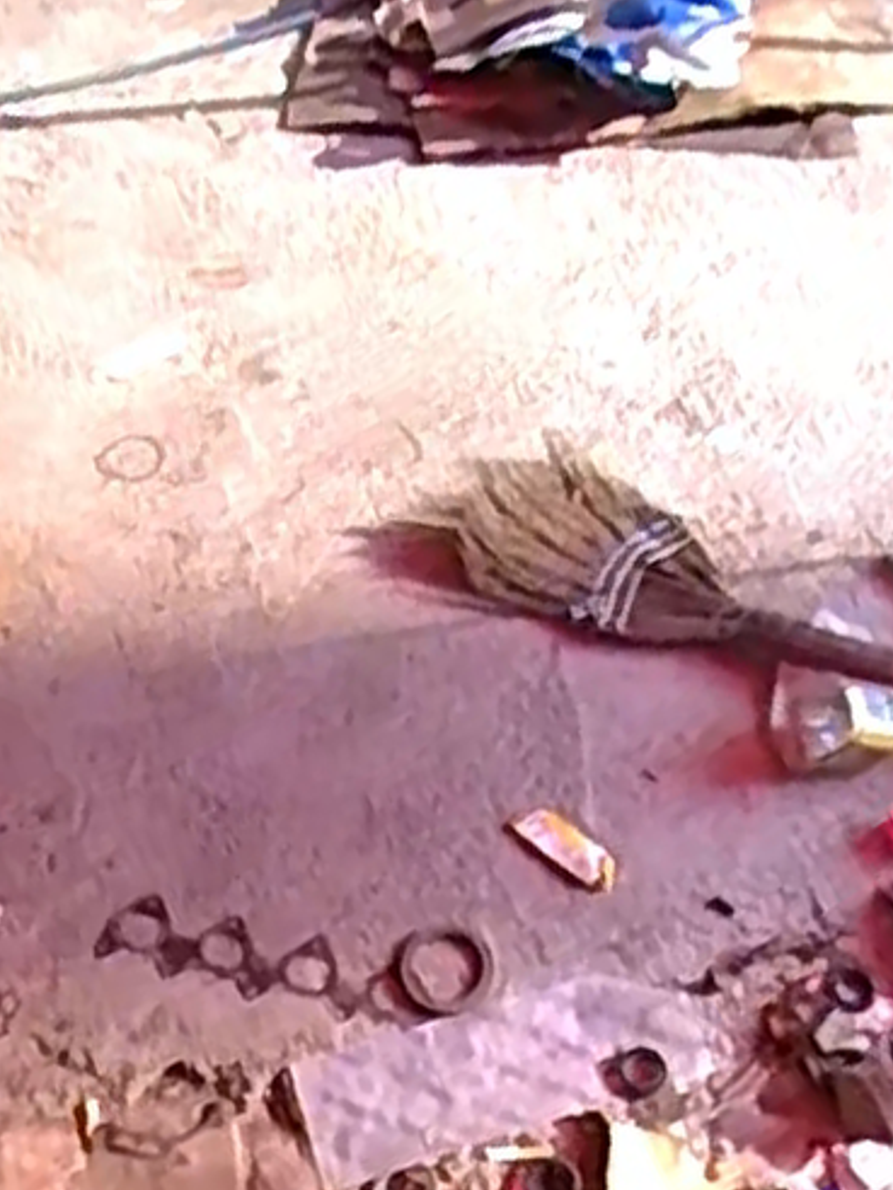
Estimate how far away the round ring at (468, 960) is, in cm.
160.2
